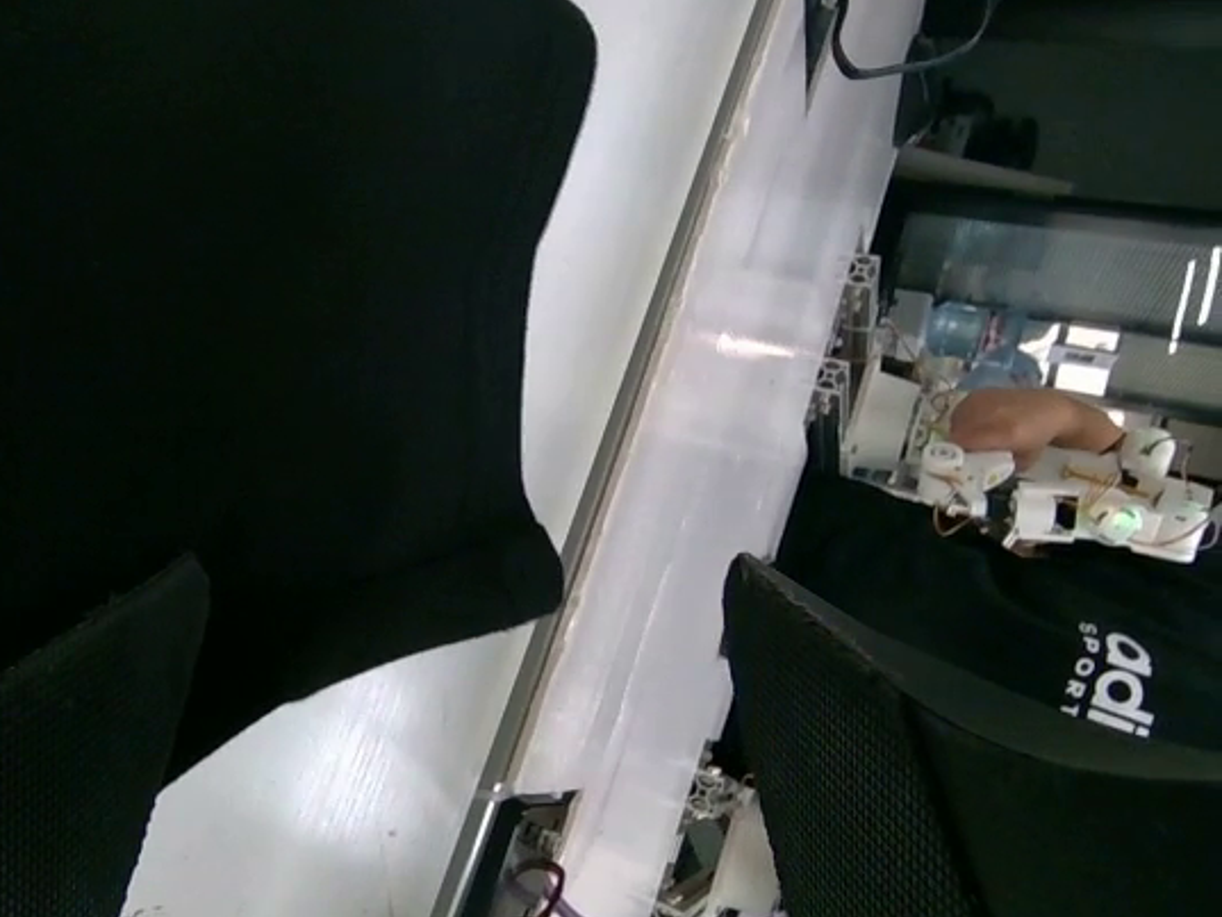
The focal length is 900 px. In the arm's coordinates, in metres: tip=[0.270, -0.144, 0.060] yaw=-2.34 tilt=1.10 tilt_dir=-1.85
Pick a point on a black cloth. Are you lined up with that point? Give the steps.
Black cloth: pixel (158, 210)
Where the gripper would land if lowered straight down: (260, 506)
Gap right in the picture ~ -0.014 m
Gap up in the picture ~ 0.058 m
Picture right, in the arm's axes = (cos(yaw), sin(yaw)) = (cos(-2.34), sin(-2.34)) = (-0.696, -0.718)
Picture up, in the arm's axes = (-sin(yaw), cos(yaw)) = (0.718, -0.696)
Move = gap right * picture right + gap up * picture up = -0.014 * (-0.696, -0.718) + 0.058 * (0.718, -0.696) = (0.051, -0.030) m
Goal = tip + move = (0.270, -0.144) + (0.051, -0.030) = (0.321, -0.174) m
Distance to move = sqrt(0.051**2 + (-0.030)**2) = 0.059 m
Lined up (within 0.02 m)? 0.059 >= 0.02, so no
